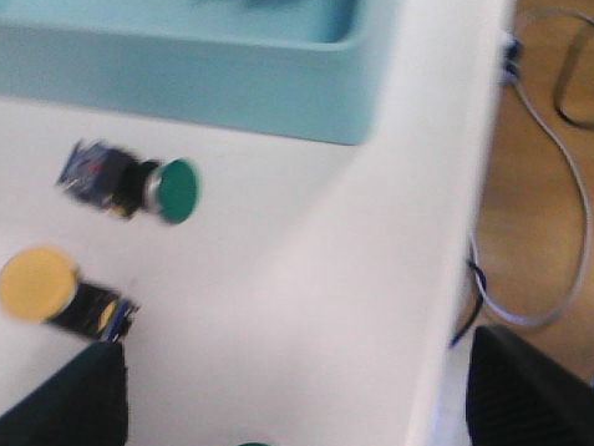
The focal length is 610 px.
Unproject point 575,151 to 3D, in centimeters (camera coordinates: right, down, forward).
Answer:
(50.8, -13.0, 110.8)

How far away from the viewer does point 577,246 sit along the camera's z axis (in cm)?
104.5

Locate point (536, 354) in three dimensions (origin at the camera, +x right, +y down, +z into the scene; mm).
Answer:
(38, 21, 98)

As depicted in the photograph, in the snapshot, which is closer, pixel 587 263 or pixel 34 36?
pixel 34 36

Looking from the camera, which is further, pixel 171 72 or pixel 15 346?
pixel 15 346

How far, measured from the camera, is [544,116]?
114.5 centimetres

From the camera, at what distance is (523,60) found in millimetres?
1199

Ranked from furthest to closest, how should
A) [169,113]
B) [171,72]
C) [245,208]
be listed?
1. [169,113]
2. [245,208]
3. [171,72]

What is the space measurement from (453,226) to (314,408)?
120 mm

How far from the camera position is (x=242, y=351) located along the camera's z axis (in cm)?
32.7

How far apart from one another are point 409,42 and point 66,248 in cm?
24.6

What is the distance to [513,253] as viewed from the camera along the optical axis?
1.066 m

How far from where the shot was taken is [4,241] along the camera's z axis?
39.2 cm

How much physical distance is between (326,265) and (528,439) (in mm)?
245

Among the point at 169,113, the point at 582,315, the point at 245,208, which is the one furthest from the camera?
the point at 582,315

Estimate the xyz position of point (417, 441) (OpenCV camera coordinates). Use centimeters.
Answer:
(5.7, 10.3, 29.0)

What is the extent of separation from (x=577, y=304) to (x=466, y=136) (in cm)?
78.3

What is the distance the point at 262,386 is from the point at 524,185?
2.999 ft

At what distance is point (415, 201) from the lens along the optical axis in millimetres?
337

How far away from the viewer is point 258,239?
35.0cm

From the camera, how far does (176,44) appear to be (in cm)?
29.6

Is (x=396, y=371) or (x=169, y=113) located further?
(x=169, y=113)

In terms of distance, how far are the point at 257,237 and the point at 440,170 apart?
0.362ft
